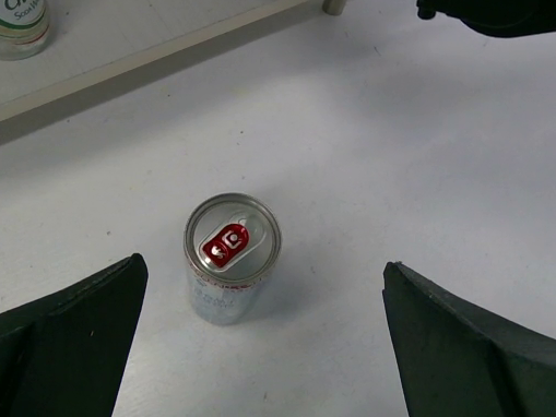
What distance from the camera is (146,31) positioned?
1.161ft

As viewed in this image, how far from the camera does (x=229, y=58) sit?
1.441ft

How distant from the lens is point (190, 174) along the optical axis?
0.38 metres

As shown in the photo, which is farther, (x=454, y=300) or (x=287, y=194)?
(x=287, y=194)

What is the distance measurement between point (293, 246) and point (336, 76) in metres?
0.20

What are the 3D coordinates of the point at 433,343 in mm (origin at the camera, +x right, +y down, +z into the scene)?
(37, 32, 100)

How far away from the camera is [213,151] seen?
1.290 feet

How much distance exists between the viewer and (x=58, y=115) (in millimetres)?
380

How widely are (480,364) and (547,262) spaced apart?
1.325ft

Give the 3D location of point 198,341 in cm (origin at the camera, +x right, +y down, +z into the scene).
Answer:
(-6.1, 10.2, 32.5)

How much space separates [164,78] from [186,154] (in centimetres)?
8.7

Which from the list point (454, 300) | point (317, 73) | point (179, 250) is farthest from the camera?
point (317, 73)

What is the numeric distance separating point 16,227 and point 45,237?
2.3 cm

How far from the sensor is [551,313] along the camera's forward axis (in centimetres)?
38.9

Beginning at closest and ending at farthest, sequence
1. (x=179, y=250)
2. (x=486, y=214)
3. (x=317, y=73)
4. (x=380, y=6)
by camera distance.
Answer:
(x=179, y=250), (x=486, y=214), (x=317, y=73), (x=380, y=6)

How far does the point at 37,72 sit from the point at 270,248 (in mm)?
233

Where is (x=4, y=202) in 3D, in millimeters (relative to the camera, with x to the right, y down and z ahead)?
(-219, -5, 341)

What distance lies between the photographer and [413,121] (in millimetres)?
449

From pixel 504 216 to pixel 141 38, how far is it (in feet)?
1.23

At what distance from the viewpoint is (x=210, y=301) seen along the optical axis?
25.5 centimetres

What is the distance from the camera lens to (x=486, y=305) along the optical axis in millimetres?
380

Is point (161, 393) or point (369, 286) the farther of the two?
point (369, 286)

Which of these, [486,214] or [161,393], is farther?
[486,214]
